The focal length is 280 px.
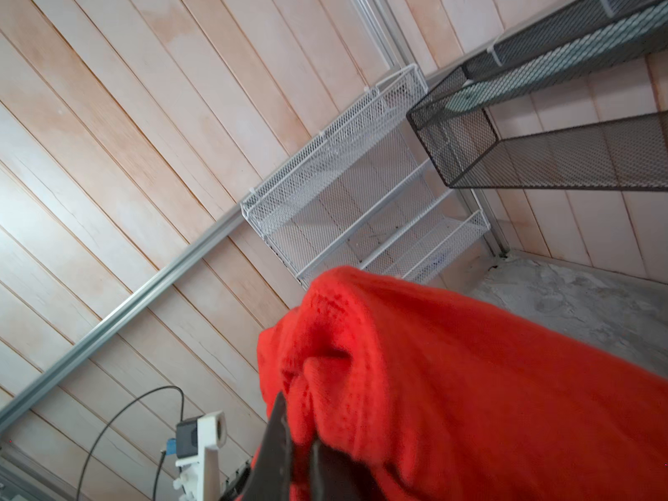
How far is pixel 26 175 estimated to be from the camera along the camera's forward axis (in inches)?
15.86

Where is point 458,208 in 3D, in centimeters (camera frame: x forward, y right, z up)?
(65.3, 26.7, 8.6)

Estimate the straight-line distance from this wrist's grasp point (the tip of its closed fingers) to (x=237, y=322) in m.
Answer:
0.515

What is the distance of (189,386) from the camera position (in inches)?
21.72

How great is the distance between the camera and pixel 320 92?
1.743ft

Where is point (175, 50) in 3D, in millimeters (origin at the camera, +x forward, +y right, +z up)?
(442, -271, 321)

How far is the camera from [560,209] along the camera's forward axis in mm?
528

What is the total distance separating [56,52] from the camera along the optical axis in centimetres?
39.1

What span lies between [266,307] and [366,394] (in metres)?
0.539

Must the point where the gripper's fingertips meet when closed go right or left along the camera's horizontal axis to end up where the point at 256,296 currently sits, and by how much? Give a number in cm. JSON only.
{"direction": "left", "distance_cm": 15.1}

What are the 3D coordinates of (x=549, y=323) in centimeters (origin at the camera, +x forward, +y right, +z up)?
(49.6, 33.8, -10.9)

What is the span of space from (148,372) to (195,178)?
373 mm

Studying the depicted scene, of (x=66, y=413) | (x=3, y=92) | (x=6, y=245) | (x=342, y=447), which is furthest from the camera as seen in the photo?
(x=66, y=413)

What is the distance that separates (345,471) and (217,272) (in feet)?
1.725

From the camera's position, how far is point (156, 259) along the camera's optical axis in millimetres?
488

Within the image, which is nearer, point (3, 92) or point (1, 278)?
point (3, 92)

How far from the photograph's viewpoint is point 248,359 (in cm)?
58.4

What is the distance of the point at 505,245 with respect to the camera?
0.684 m

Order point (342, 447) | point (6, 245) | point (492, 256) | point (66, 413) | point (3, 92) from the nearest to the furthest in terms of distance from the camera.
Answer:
1. point (342, 447)
2. point (3, 92)
3. point (6, 245)
4. point (66, 413)
5. point (492, 256)

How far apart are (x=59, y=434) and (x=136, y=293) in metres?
0.319

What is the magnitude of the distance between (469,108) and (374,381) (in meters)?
0.364

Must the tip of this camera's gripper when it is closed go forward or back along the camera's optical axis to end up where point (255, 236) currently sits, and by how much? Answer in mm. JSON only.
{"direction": "forward", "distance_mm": 450}

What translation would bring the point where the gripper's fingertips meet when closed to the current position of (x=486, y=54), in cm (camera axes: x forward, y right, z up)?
(31.1, 21.6, 29.7)

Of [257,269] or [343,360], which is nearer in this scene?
[343,360]

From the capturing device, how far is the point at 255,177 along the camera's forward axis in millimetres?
519

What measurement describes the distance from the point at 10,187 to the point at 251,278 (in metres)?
0.431

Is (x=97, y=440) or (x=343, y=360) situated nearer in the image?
(x=343, y=360)
